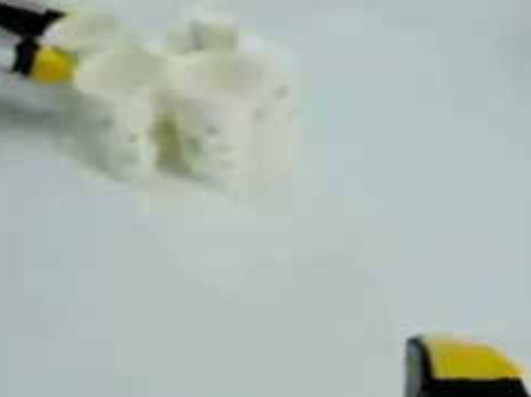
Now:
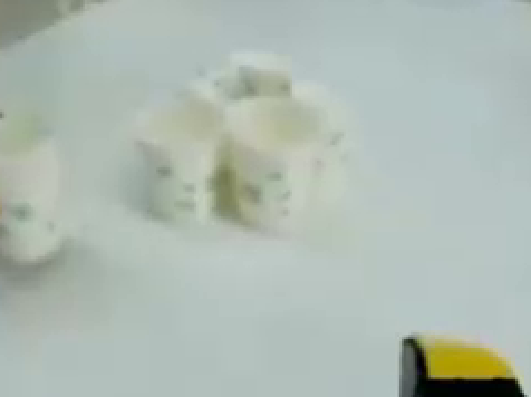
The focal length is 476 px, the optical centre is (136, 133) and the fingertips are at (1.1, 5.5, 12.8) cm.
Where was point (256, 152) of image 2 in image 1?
[197, 104]
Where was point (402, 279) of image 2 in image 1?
[354, 245]
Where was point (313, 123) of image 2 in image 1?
[256, 76]
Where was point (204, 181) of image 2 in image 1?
[146, 133]
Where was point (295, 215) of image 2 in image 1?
[238, 169]
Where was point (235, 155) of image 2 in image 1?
[177, 106]
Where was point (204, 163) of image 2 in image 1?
[145, 115]
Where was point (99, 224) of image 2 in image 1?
[45, 176]
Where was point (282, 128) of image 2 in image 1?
[224, 80]
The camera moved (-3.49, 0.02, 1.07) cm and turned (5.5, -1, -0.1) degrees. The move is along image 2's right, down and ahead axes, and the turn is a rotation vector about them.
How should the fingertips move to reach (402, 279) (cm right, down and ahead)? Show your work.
Match in image 1: (354, 245)
Lens distortion: too large to triangulate
Depth ≈ 28.7 cm
Right of the camera ≈ 18.8 cm
Down from the camera ≈ 10.4 cm
From the fingertips = (right, down, depth) - fingertips = (18.8, 10.4, 28.7) - (1.1, 5.5, 12.8) = (17.7, 4.9, 15.9) cm
Between the fingers? no
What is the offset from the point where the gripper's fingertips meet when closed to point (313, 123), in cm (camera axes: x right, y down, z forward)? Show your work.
Match in image 1: (256, 76)
Lens distortion: too large to triangulate
Depth ≈ 33.0 cm
Right of the camera ≈ 12.9 cm
Down from the camera ≈ -0.7 cm
From the fingertips = (right, down, depth) - fingertips = (12.9, -0.7, 33.0) - (1.1, 5.5, 12.8) = (11.8, -6.2, 20.2) cm
Between the fingers? no
